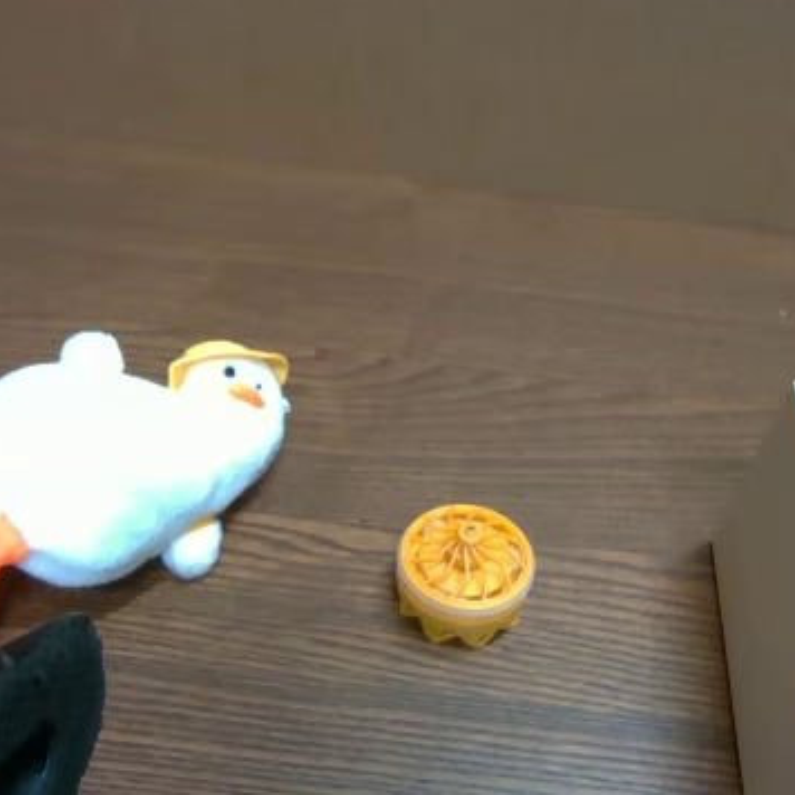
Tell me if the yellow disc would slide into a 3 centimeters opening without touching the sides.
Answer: no
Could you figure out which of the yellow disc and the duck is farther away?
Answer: the yellow disc
